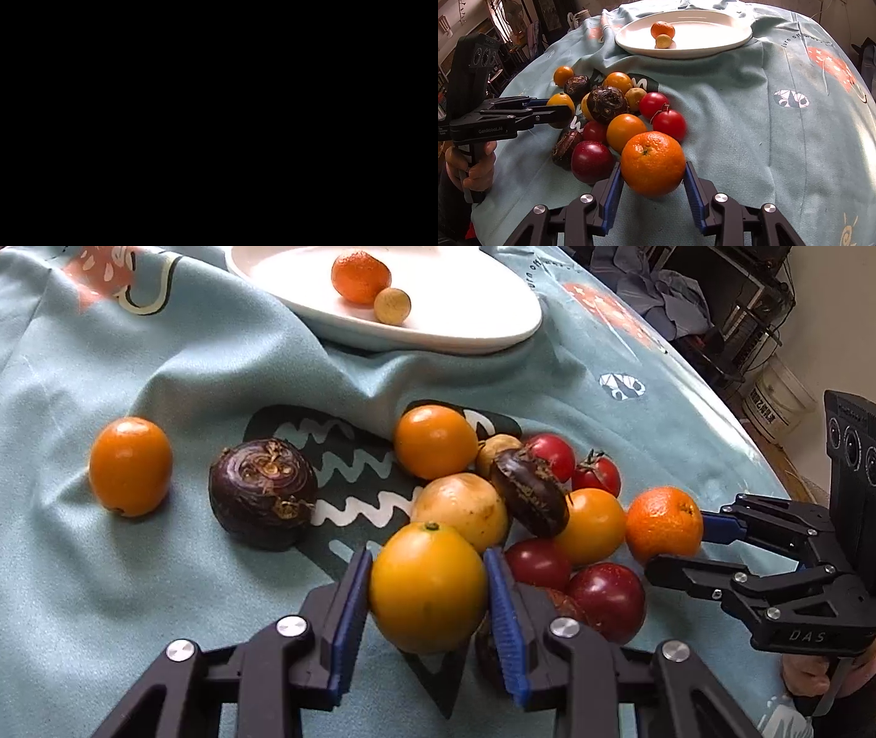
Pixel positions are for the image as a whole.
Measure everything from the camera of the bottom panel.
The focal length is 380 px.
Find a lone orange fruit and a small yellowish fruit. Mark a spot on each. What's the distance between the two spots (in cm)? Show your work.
Lone orange fruit: at (131, 465), depth ≈ 10.9 cm
Small yellowish fruit: at (392, 305), depth ≈ 23.3 cm
Gap across the image ≈ 13.5 cm
Depth gap = 23.3 - 10.9 = 12.4 cm
Total distance = √(gap across the image² + depth gap²) = √(13.5² + 12.4²) = 18.3 cm
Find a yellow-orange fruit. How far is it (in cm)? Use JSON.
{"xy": [427, 604], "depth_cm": 9.7}
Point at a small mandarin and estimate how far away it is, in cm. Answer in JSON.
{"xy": [360, 275], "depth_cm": 23.4}
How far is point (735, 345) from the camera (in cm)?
98.7
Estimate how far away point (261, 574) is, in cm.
12.7
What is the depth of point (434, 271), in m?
0.345
